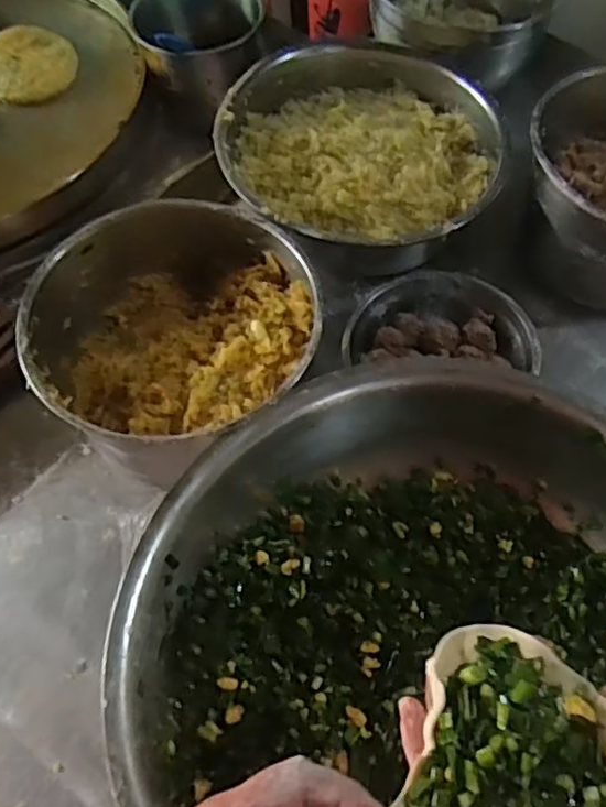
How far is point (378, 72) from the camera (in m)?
0.63
